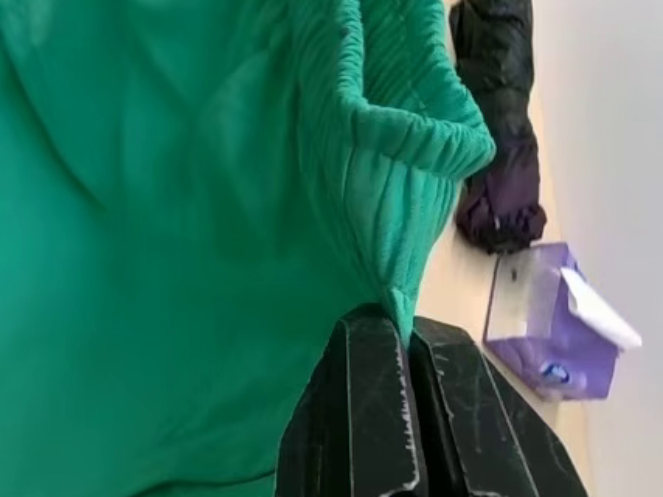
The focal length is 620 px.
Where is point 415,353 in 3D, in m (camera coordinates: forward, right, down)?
(0.076, 0.011, 0.013)

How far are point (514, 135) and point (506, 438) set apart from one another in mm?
470

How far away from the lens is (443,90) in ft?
0.344

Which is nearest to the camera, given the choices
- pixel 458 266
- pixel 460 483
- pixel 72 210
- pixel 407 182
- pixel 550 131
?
pixel 460 483

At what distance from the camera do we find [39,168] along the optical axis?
0.218 m

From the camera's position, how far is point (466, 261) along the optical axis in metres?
0.499

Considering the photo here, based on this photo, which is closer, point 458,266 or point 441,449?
point 441,449

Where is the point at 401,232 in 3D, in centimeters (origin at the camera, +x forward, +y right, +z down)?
(9.1, 1.0, -0.2)

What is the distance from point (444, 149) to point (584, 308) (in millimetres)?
427

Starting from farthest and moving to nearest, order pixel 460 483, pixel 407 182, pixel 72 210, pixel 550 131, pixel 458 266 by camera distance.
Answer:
pixel 550 131 > pixel 458 266 > pixel 72 210 > pixel 407 182 > pixel 460 483

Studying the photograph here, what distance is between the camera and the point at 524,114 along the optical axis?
518 mm

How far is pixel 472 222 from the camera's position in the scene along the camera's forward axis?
484 millimetres

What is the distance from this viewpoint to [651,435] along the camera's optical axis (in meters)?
0.553

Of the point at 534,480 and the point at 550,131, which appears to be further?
the point at 550,131

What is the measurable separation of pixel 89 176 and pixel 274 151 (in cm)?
10.6

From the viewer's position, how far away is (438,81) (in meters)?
0.106

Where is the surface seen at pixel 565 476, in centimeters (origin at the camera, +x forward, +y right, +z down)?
(6.0, 2.4, 2.3)

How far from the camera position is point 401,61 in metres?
0.111

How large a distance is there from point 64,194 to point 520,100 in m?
0.411

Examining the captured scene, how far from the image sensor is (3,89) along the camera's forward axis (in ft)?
0.713

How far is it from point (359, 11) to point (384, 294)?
0.180 ft

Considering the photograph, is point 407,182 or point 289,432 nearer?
point 289,432

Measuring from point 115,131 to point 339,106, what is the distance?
0.133m
